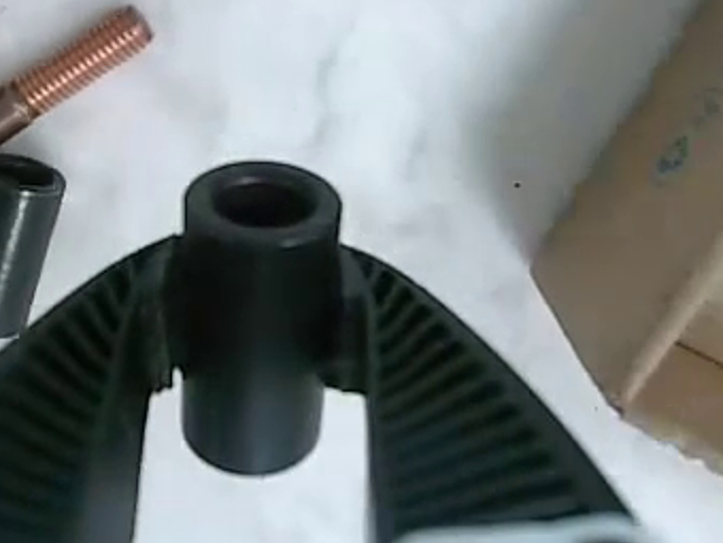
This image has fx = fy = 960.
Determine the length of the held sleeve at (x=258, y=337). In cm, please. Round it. Around 4 centimetres.
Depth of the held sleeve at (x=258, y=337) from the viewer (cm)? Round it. Around 12 centimetres.
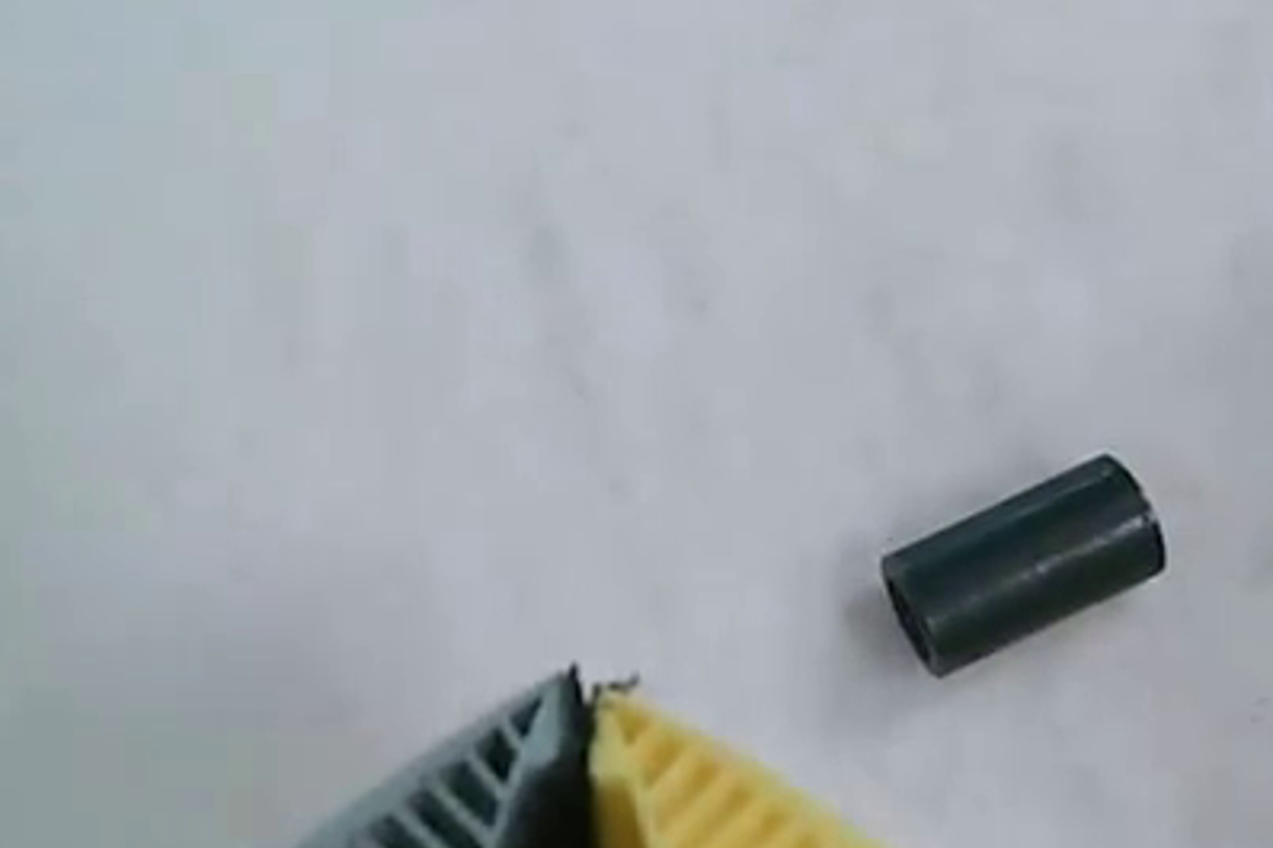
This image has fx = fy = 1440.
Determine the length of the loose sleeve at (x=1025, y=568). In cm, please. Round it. Around 4 centimetres.
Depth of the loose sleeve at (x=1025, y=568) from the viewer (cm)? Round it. Around 19 centimetres.
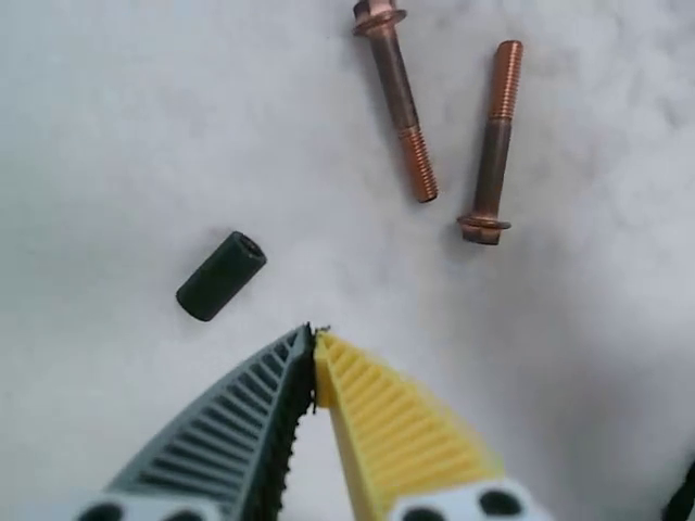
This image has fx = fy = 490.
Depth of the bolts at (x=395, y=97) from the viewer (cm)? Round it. Around 19 centimetres.
